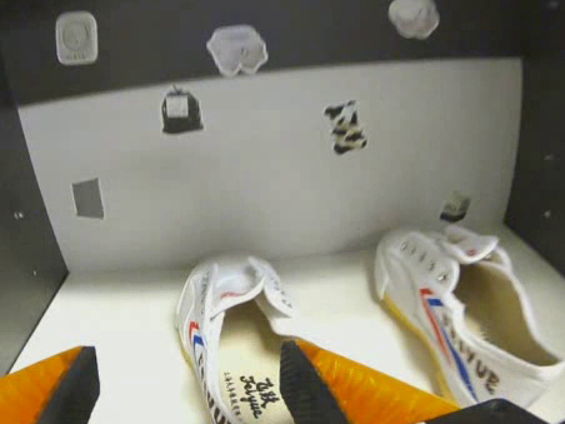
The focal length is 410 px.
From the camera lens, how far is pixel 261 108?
330 mm

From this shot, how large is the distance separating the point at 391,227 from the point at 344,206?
64mm

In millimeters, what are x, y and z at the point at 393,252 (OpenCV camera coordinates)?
(95, 40, 333)

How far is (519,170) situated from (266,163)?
28.0 cm

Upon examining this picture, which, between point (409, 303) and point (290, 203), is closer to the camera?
point (409, 303)

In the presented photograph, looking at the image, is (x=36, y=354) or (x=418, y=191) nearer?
(x=36, y=354)

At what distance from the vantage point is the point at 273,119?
1.106 ft

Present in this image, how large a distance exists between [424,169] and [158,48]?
0.282 m

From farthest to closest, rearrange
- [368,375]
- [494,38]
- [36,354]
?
[494,38]
[36,354]
[368,375]

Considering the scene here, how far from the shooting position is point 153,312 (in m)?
0.333

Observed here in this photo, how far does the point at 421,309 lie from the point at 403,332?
4.2 centimetres

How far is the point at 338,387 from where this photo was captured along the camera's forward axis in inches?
4.71

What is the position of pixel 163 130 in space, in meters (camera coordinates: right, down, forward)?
(-0.102, -0.080, 0.327)

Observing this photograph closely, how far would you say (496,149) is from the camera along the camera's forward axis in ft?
1.271

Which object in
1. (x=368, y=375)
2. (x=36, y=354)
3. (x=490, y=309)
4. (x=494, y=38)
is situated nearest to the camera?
(x=368, y=375)

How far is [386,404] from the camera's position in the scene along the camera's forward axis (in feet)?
0.346

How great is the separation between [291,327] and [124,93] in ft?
0.812

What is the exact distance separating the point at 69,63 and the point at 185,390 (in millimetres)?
312

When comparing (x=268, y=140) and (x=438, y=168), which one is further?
(x=438, y=168)

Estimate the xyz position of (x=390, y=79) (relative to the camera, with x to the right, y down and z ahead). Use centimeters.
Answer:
(10.2, -12.8, 33.2)

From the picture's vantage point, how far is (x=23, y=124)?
0.980 ft

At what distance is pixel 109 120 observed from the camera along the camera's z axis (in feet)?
1.029

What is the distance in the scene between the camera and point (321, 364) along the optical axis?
137 millimetres
